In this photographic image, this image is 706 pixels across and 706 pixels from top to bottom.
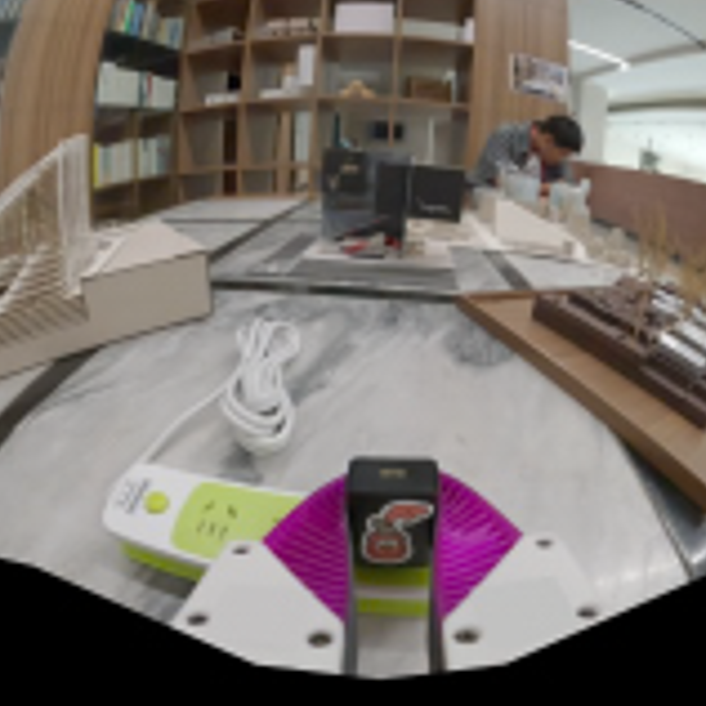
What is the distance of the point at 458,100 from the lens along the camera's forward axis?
8.573 ft

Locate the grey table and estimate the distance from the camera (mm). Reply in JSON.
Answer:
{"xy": [551, 475], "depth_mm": 256}

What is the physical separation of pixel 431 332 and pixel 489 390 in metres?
0.128

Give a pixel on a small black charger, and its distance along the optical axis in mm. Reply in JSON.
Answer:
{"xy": [390, 520], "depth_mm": 129}

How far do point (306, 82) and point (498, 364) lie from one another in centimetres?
265.3

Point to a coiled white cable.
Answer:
(265,386)

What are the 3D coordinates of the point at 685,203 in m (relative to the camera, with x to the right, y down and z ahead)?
(5.141, -2.235, 4.013)

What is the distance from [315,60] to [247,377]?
108.46 inches

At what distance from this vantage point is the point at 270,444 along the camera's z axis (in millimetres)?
266

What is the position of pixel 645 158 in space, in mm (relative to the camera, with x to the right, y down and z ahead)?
(5310, -3477, 4927)

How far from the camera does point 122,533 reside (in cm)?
16.7

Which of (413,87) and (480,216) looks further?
(413,87)

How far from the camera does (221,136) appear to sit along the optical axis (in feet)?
10.095

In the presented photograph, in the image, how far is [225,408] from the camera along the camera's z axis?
0.878ft

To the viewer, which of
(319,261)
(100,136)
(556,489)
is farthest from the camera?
(100,136)

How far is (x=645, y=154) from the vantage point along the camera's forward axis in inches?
192.79

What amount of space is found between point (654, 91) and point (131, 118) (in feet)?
25.460

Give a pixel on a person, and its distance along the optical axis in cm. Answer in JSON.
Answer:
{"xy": [551, 154], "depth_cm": 163.3}

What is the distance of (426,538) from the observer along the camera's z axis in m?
0.131

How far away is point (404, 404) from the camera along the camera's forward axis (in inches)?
13.29

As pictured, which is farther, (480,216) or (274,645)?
(480,216)
